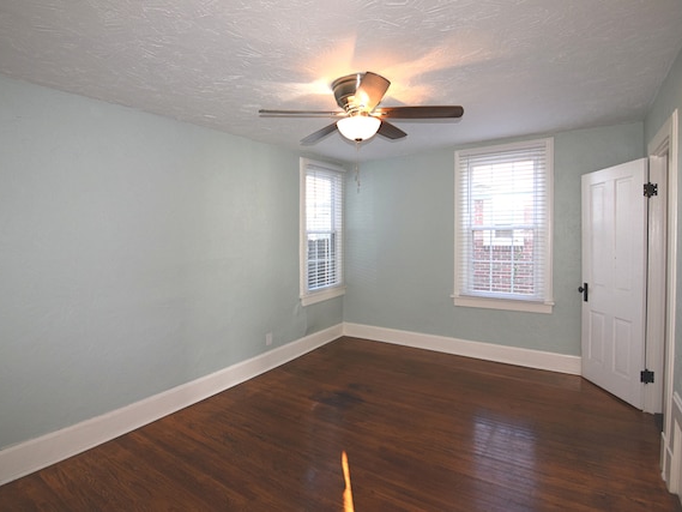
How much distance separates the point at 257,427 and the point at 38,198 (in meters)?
2.15

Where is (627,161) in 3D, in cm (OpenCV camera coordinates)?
(266, -88, 347)

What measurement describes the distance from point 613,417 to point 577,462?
2.76 feet

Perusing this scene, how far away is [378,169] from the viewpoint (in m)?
4.84

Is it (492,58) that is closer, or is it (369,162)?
(492,58)

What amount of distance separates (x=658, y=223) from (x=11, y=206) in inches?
173

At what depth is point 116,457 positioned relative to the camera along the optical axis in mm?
2343

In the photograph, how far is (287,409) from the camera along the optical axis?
118 inches

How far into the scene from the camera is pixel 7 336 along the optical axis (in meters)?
2.11

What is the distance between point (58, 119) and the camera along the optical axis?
2296 mm

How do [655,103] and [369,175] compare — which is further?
[369,175]

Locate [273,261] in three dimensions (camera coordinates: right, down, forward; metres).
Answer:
(-0.75, 0.07, 4.00)

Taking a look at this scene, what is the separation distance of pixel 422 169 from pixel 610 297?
7.66 ft

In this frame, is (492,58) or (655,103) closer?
(492,58)

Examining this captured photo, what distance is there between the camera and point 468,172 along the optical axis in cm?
421

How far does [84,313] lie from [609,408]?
13.4 ft

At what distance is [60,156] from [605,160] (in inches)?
179

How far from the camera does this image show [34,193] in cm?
220

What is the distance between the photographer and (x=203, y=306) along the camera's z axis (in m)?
3.24

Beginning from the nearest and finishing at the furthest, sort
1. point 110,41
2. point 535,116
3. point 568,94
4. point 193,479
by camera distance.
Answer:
point 110,41 → point 193,479 → point 568,94 → point 535,116

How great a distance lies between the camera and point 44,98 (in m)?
2.24

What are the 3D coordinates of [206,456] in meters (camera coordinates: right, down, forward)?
(-0.89, 1.32, 2.36)

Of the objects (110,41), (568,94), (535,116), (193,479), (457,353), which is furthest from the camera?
(457,353)
